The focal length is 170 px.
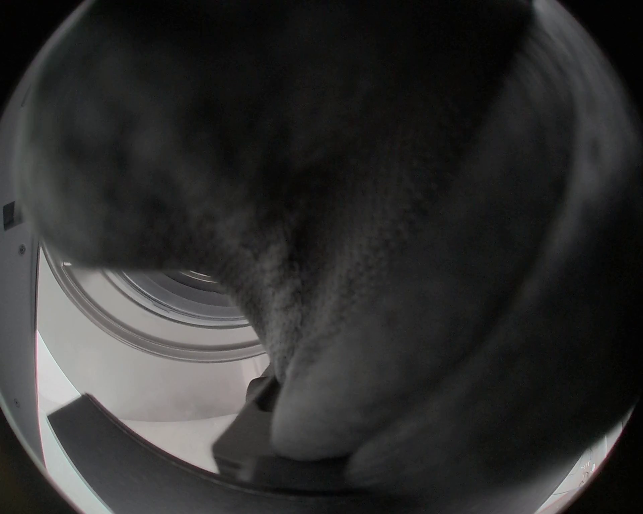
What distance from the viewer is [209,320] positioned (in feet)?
0.552

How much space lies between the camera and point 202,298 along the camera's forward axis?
172mm

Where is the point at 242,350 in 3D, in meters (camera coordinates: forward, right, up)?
(0.212, -0.111, -0.133)

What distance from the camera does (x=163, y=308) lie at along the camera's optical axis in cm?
13.6

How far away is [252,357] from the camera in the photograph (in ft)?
0.726

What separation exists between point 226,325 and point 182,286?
0.229 ft

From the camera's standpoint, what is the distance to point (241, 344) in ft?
0.697

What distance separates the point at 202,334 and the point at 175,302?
0.059 metres

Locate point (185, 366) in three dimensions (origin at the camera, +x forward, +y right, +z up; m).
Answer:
(0.166, -0.178, -0.145)

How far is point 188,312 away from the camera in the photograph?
0.152m

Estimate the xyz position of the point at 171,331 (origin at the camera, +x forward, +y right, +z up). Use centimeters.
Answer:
(15.1, -17.1, -8.6)

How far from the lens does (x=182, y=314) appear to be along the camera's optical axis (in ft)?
0.487

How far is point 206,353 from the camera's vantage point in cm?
18.1

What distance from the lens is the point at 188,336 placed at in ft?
0.541
